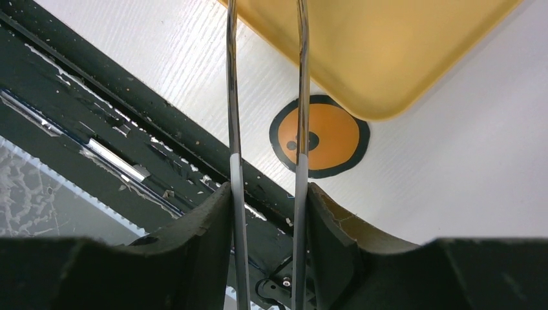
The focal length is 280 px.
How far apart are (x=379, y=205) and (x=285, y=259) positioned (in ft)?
0.405

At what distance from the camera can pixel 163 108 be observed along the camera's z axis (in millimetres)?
283

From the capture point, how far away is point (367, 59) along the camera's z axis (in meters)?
0.230

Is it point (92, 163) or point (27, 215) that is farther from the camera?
point (27, 215)

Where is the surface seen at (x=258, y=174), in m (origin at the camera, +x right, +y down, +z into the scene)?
(-0.014, 0.019, 0.293)

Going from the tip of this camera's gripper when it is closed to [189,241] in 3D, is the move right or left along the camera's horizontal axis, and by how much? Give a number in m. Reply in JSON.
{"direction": "left", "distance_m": 0.019}

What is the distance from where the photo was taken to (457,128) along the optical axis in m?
0.243

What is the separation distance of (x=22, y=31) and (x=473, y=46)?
0.395m

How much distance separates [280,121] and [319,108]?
0.038m

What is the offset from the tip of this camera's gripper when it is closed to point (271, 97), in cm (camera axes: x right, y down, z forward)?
(0.1, -7.0, 10.6)

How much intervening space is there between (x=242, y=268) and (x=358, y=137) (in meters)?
0.178

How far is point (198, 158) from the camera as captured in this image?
30.0 centimetres

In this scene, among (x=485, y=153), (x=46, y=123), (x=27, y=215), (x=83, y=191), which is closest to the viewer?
(x=485, y=153)

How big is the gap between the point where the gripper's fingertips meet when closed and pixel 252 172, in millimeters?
144

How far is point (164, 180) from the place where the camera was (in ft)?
0.998

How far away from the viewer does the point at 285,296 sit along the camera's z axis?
0.338 meters

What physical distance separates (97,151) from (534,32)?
40.5cm

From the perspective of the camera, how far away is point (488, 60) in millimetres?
220

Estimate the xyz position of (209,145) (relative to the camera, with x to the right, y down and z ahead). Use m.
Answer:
(-0.066, -0.011, 0.293)

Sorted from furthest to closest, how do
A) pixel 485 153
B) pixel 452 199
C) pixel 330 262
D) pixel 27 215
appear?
pixel 27 215, pixel 452 199, pixel 485 153, pixel 330 262

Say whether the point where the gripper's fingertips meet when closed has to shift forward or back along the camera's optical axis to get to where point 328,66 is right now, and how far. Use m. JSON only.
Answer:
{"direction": "forward", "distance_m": 0.086}

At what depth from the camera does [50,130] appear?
0.967ft

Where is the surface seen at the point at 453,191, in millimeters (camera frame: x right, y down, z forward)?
(174, 34, 267)

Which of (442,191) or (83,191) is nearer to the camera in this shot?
(442,191)

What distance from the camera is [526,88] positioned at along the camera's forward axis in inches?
8.80

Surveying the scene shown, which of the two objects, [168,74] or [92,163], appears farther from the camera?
[92,163]

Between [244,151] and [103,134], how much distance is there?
0.151 meters
